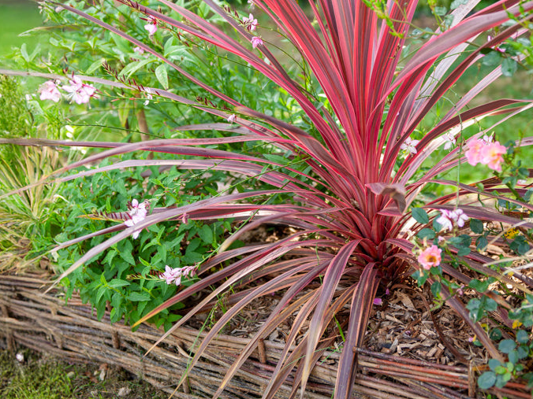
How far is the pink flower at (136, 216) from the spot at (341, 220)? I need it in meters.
0.40 m.

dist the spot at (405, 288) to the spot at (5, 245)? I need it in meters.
0.89 m.

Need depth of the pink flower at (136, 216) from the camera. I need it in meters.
1.75 m.

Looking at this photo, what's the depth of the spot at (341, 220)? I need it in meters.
1.87 m.

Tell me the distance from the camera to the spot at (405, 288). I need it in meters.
1.88 m.

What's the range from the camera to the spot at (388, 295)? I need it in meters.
1.87 m.

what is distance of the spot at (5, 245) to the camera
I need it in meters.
2.09 m.

